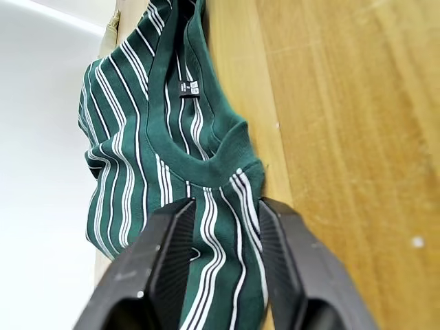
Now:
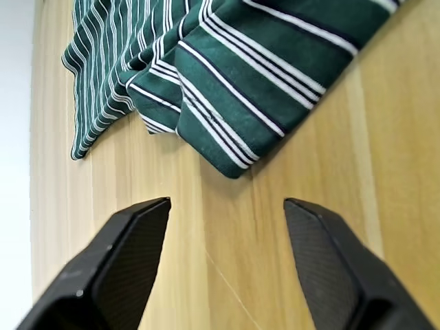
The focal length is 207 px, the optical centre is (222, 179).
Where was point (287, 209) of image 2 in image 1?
on the gripper
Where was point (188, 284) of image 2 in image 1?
out of view
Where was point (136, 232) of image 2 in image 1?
on the gripper
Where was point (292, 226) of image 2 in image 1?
on the gripper
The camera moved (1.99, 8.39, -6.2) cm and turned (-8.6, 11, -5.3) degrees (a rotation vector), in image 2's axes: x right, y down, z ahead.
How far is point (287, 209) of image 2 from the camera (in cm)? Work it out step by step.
Match in image 1: it moves with the camera, so can't triangulate
Depth ≈ 10.0 cm
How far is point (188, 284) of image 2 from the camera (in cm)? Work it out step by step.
Match in image 1: out of view, so can't triangulate
Depth ≈ 16.0 cm
